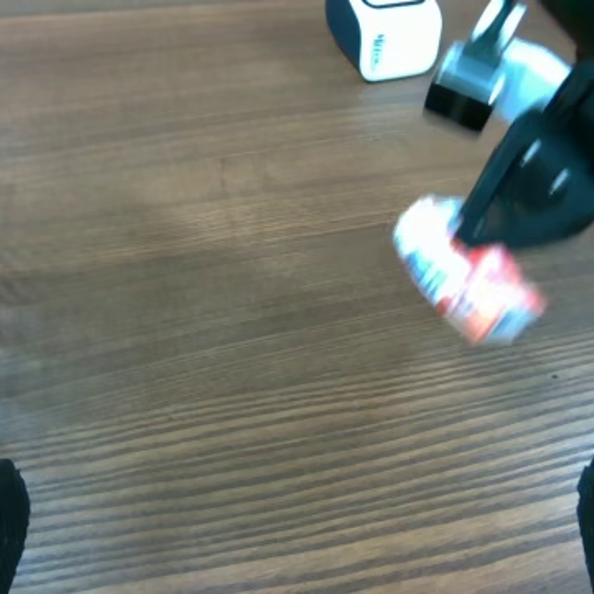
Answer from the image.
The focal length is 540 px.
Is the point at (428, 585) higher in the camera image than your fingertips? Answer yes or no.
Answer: no
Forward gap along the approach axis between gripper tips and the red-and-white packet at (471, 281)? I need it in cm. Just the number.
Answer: 17.0
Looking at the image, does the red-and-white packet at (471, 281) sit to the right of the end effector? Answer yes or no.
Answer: yes
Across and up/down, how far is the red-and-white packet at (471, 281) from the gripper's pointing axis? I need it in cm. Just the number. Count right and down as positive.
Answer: 8.2, 3.6
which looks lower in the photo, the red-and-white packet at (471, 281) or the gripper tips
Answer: the gripper tips
